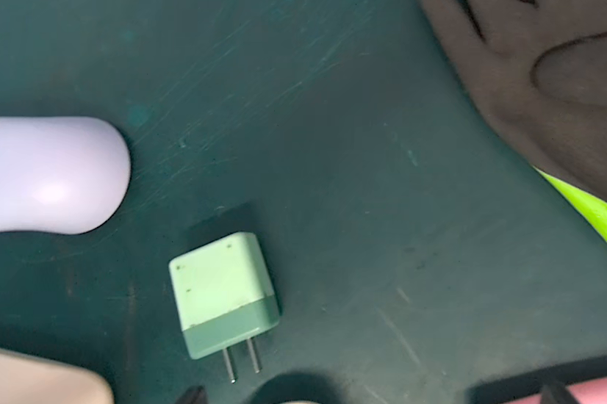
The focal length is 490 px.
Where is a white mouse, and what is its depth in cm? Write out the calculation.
Location: (16, 175)
Endpoints: (25, 118), (26, 230)
Size in the image = √((26 - 25)² + (230 - 118)²) = 112 px
Actual size ≈ 5.5 cm
Distance = focal length · actual size / size in the image = 490 · 5.5 / 112 = 24.1 cm
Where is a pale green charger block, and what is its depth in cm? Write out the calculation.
Location: (227, 306)
Endpoints: (178, 309), (269, 278)
Size in the image = √((269 - 178)² + (309 - 278)²) = 96 px
Actual size ≈ 4.6 cm
Distance = focal length · actual size / size in the image = 490 · 4.6 / 96 = 23.5 cm
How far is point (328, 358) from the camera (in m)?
0.254
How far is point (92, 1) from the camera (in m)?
0.305
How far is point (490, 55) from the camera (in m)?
0.258
